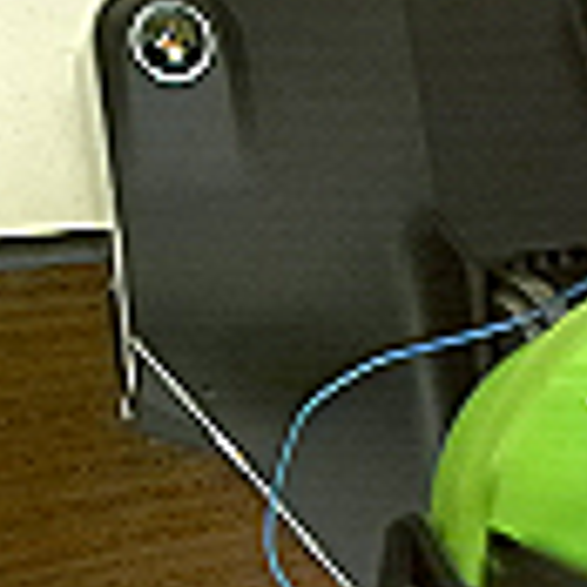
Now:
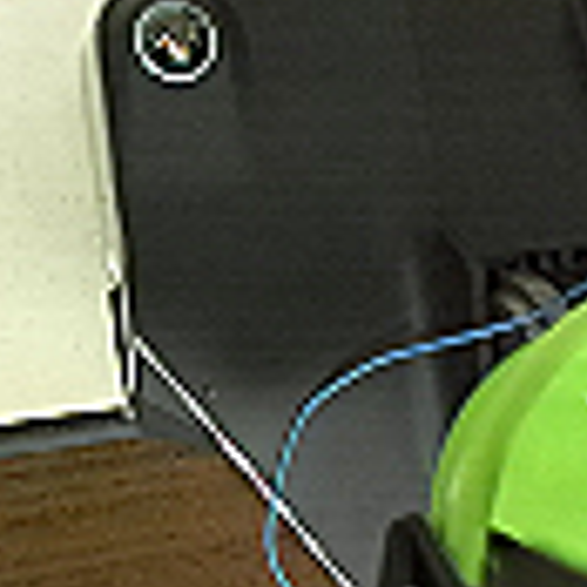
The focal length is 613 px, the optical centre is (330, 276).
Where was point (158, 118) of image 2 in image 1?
[156, 118]
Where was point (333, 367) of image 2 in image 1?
[332, 367]
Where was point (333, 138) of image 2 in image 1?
[331, 139]
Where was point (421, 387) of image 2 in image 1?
[420, 387]
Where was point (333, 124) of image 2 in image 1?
[331, 126]
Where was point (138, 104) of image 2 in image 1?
[136, 104]
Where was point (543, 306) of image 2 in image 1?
[541, 306]
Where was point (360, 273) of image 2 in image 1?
[359, 274]
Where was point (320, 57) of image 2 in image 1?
[318, 58]
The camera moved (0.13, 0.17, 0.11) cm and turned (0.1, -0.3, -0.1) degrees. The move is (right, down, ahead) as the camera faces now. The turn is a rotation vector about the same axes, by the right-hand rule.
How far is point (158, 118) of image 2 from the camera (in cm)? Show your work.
Match in image 1: (156, 118)
Lens distortion: small
With the camera's turn undone = (156, 118) rotated by (-0.1, 0.3, 0.1) degrees = (160, 119)
Parallax in x = 160 - 158 = 2 px, too small to triangulate
Estimated depth ≈ 41.3 cm
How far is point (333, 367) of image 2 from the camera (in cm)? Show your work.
Match in image 1: (332, 367)
Lens distortion: small
With the camera's turn undone = (332, 367) rotated by (-0.1, 0.3, 0.1) degrees = (335, 368)
Parallax in x = 335 - 333 = 2 px, too small to triangulate
Estimated depth ≈ 40.4 cm
